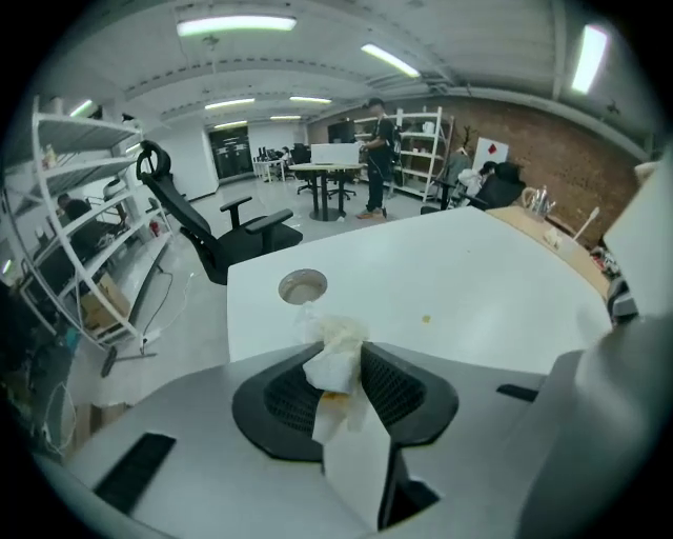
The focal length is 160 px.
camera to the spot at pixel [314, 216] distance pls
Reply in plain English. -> Measured from the camera, the spot at pixel [314, 216] is 229.4 centimetres away.
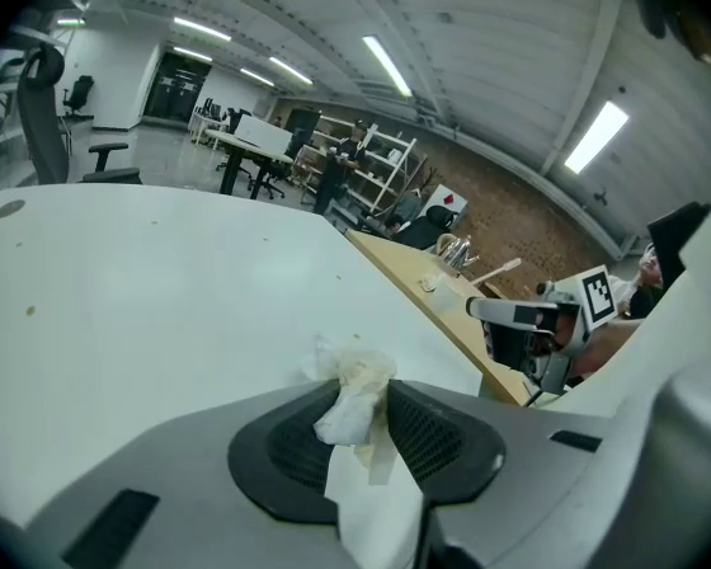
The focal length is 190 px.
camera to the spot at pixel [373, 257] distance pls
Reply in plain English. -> Measured from the camera, the spot at pixel [373, 257] is 57.3 centimetres away.
